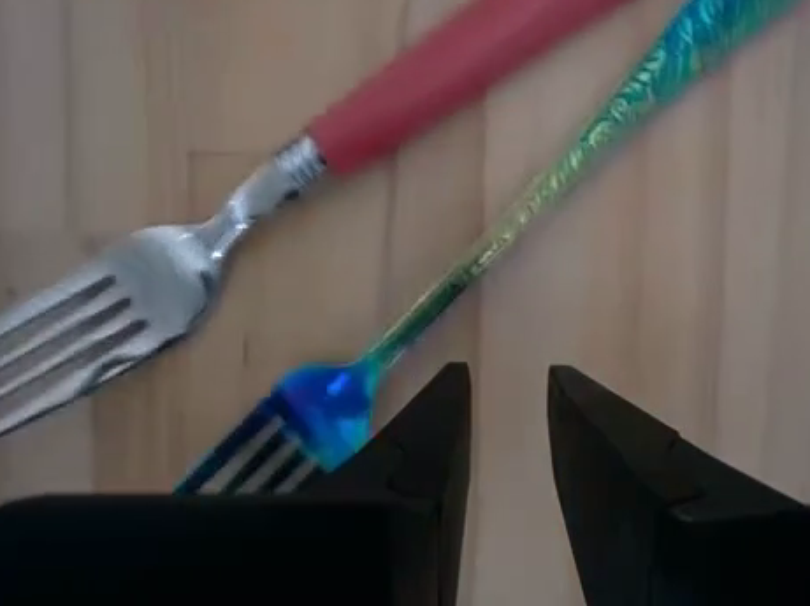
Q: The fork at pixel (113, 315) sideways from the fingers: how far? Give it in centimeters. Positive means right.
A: -8.8
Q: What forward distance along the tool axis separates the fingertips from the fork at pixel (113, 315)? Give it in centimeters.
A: 1.8
